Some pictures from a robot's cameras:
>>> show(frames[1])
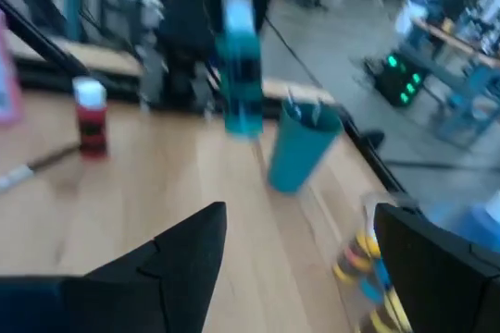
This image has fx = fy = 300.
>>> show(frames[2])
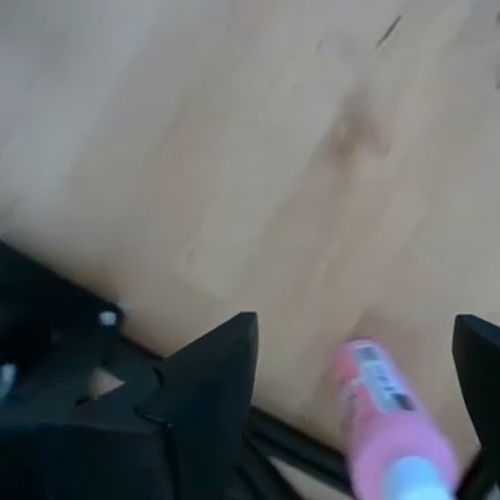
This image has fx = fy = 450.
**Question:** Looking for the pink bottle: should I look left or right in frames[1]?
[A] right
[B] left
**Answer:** B

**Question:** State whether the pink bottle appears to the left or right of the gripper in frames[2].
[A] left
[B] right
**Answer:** B

